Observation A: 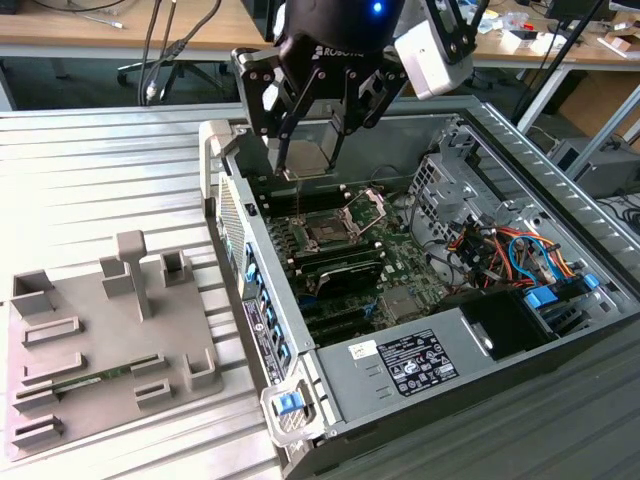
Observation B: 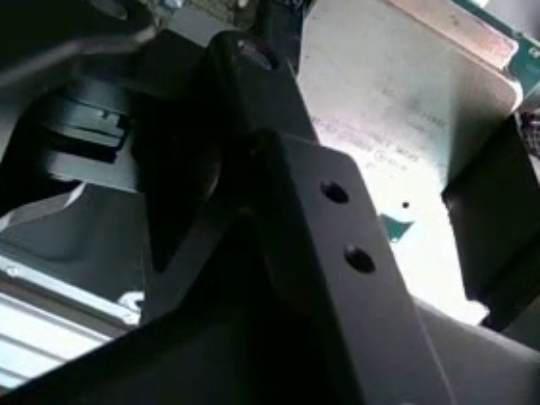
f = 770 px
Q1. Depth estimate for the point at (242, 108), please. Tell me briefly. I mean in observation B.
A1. 4.1 inches from the camera.

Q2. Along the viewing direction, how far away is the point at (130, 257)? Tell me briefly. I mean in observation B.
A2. Approximately 13.9 inches.

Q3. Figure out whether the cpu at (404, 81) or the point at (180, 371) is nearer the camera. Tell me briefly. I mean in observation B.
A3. Looks like the point at (180, 371).

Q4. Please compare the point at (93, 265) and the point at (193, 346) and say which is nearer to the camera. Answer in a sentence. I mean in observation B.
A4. The nearer one is the point at (193, 346).

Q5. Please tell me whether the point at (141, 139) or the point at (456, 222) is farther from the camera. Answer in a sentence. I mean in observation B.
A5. The point at (456, 222), it's more distant.

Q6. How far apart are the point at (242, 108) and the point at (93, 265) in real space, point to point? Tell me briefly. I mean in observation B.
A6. About 9.6 inches, straight-line.

